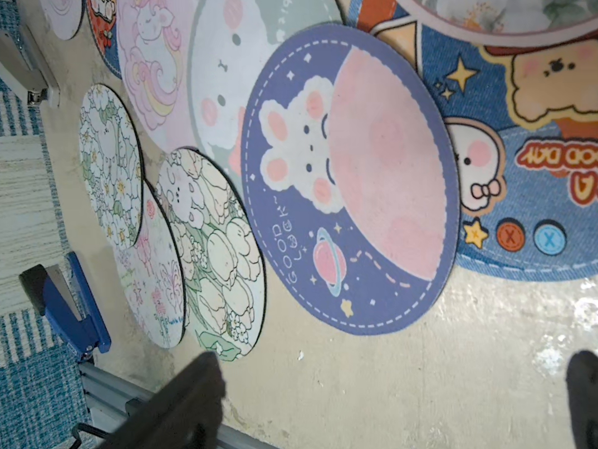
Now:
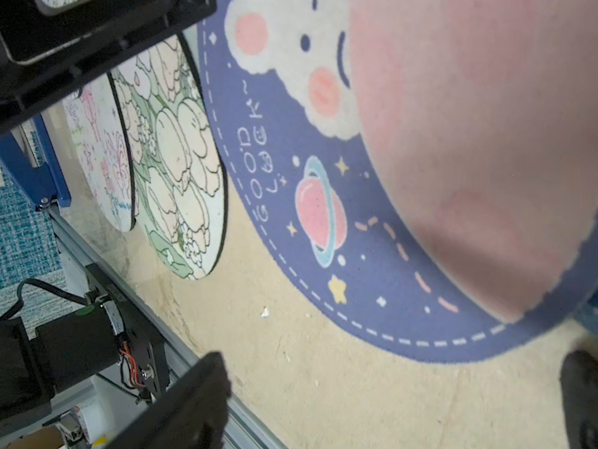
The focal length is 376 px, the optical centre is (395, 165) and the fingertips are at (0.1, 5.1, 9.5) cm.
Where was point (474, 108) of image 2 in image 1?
[391, 178]
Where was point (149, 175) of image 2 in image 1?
[200, 286]
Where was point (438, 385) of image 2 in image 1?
[413, 343]
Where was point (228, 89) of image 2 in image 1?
[264, 204]
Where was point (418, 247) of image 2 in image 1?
[384, 258]
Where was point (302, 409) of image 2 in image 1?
[336, 423]
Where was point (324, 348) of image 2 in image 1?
[345, 359]
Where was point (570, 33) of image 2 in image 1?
[416, 141]
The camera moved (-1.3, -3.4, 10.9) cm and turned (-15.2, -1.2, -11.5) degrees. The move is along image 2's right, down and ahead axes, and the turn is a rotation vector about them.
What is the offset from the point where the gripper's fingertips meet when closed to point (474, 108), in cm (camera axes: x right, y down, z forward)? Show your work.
Match in image 1: (391, 178)
Lens distortion: small
With the camera's turn undone = (391, 178) rotated by (15.2, 1.2, 11.5) degrees = (407, 77)
Shift in x = 407 - 474 = -67 px
Pixels from centre = 407 - 395 = 12 px
Depth = (focal length × move right - pixels from centre × move ahead) / shift = (376 × (-1.3) - 12 × 10.9) / (-67) = (-488.8 - 130.8) / (-67) = -619.6 / (-67) = 9.2 cm
Right of the camera = (x - centre x) × depth / focal length = (474 - 395) × 9.2 / 376 = 1.9 cm
Down from the camera = (y - centre y) × depth / focal length = (108 - 165) × 9.2 / 376 = -1.4 cm
From the fingertips = (right, down, depth) - fingertips = (1.9, -1.4, 9.2) - (0.1, 5.1, 9.5) = (1.8, -6.5, -0.3) cm
Between the fingers? no
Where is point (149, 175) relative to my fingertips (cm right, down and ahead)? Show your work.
Match in image 1: (200, 286)
Lens distortion: small
With the camera's turn undone = (200, 286) rotated by (15.2, 1.2, 11.5) degrees = (207, 144)
Shift in x = 207 - 149 = 58 px
Pixels from centre = 207 - 395 = -188 px
Depth = (focal length × move right - pixels from centre × move ahead) / shift = (376 × (-1.3) - (-188) × 10.9) / 58 = (-488.8 - (-2049.2)) / 58 = 1560.4 / 58 = 26.9 cm
Right of the camera = (x - centre x) × depth / focal length = (149 - 395) × 26.9 / 376 = -17.6 cm
Down from the camera = (y - centre y) × depth / focal length = (175 - 165) × 26.9 / 376 = 0.7 cm
From the fingertips = (right, down, depth) - fingertips = (-17.6, 0.7, 26.9) - (0.1, 5.1, 9.5) = (-17.7, -4.4, 17.4) cm
Between the fingers? no
